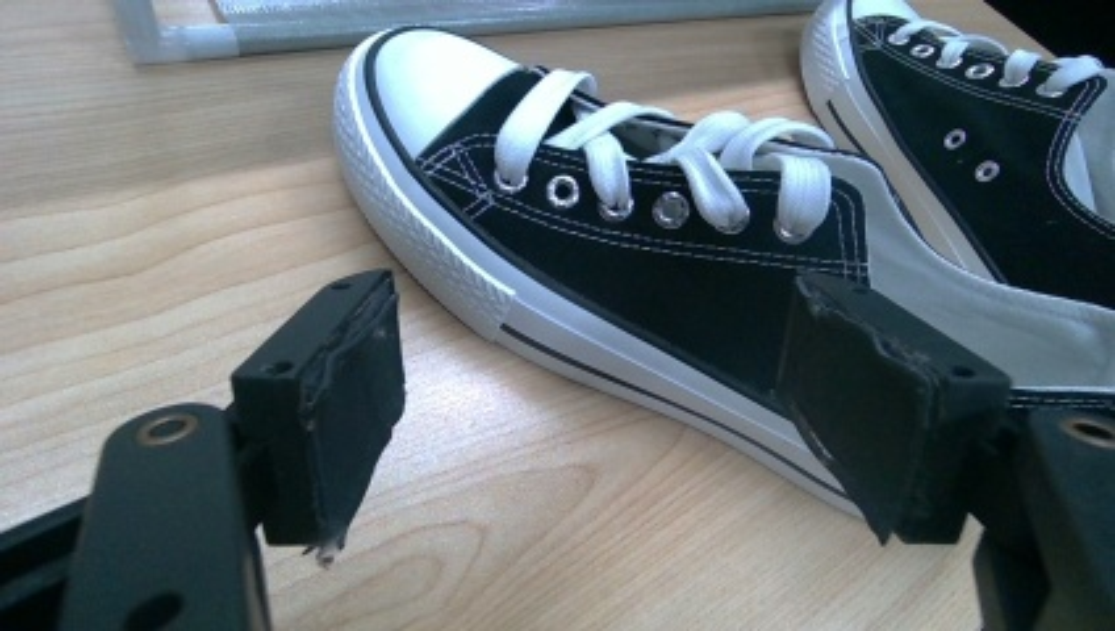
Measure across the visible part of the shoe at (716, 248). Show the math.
Actual span: about 9.1 cm
Edge pixels: (643, 404), (777, 121)
Span in the image = sqrt((777 - 643)^2 + (404 - 121)^2) = 313 px
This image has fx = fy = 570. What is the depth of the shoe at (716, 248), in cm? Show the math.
Distance = focal length * actual span / span in the image = 570 * 9.1 / 313 = 16.6 cm
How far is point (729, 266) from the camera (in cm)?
15.6
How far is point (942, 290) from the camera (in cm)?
17.5
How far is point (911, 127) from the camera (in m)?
0.267
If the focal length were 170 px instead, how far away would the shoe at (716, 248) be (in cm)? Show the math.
Distance = focal length * actual span / span in the image = 170 * 9.1 / 313 = 4.9 cm
